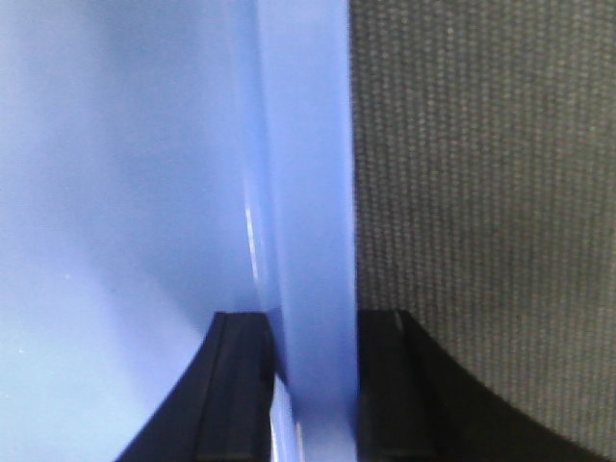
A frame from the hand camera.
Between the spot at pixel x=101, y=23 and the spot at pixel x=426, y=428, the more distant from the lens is the spot at pixel x=101, y=23.
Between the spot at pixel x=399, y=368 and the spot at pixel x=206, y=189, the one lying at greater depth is the spot at pixel x=206, y=189.
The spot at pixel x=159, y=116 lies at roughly 4.6 inches from the camera.
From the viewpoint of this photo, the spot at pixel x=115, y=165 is 4.7 inches away.
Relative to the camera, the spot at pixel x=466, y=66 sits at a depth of 4.1 inches.
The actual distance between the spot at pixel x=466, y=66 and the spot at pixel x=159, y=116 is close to 2.8 inches.
